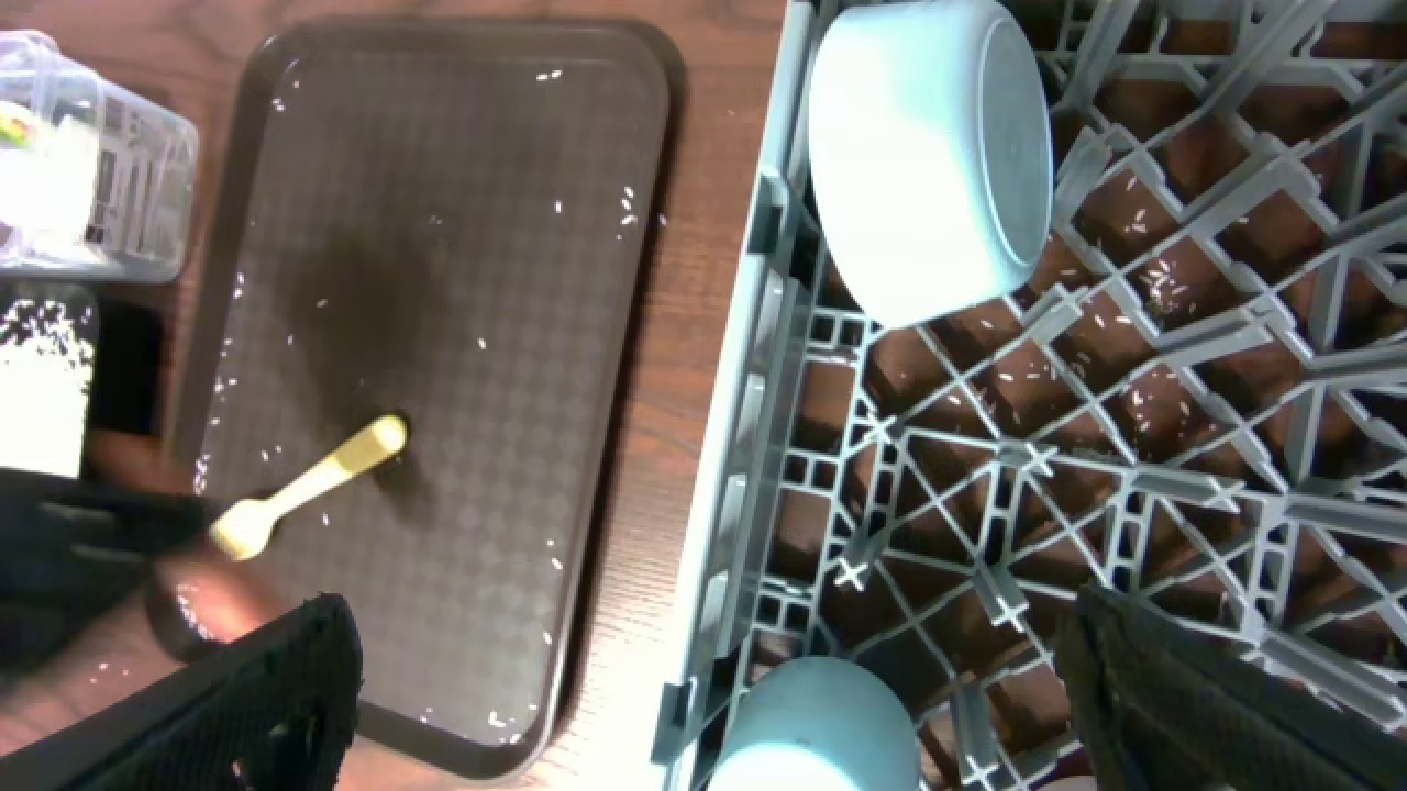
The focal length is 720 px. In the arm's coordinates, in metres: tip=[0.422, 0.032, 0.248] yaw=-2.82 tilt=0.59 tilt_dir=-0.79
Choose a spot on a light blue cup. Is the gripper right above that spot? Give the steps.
Light blue cup: at (823, 728)
Going straight down, the gripper lands at: (852, 518)
Offset right in the picture ≈ -0.001 m
Offset up in the picture ≈ -0.061 m
Picture right, in the arm's axes = (cos(yaw), sin(yaw)) = (cos(-2.82), sin(-2.82)) = (-0.949, -0.316)
Picture up, in the arm's axes = (-sin(yaw), cos(yaw)) = (0.316, -0.949)
Move = offset right · picture right + offset up · picture up = -0.001 · (-0.949, -0.316) + (-0.061) · (0.316, -0.949) = (-0.018, 0.058) m
Target = tip + move = (0.422, 0.032) + (-0.018, 0.058) = (0.404, 0.090) m
Length of the move = √((-0.018)² + 0.058²) = 0.061 m
Lined up (within 0.02 m)? 0.061 ≥ 0.02, so no
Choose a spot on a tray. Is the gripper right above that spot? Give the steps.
Tray: at (418, 284)
Going straight down, the gripper lands at: (852, 518)
Offset right in the picture ≈ -0.247 m
Offset up in the picture ≈ 0.126 m
Picture right, in the arm's axes = (cos(yaw), sin(yaw)) = (cos(-2.82), sin(-2.82)) = (-0.949, -0.316)
Picture up, in the arm's axes = (-sin(yaw), cos(yaw)) = (0.316, -0.949)
Move = offset right · picture right + offset up · picture up = -0.247 · (-0.949, -0.316) + 0.126 · (0.316, -0.949) = (0.274, -0.042) m
Target = tip + move = (0.422, 0.032) + (0.274, -0.042) = (0.696, -0.010) m
Length of the move = √(0.274² + (-0.042)²) = 0.277 m
Lined up (within 0.02 m)? 0.277 ≥ 0.02, so no
